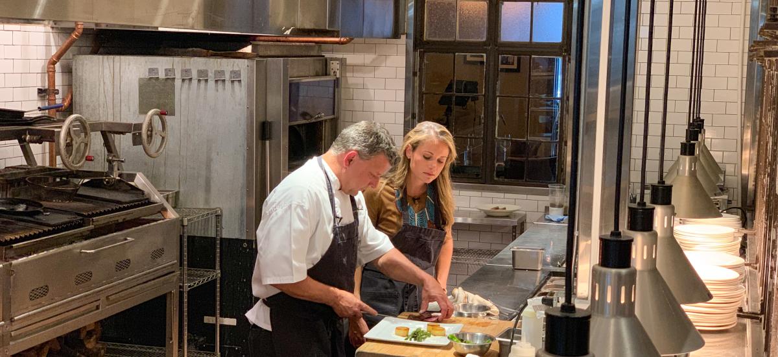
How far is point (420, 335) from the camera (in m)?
3.244
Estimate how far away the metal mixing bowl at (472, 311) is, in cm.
367.6
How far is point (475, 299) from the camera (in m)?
3.764
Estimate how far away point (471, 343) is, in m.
3.092
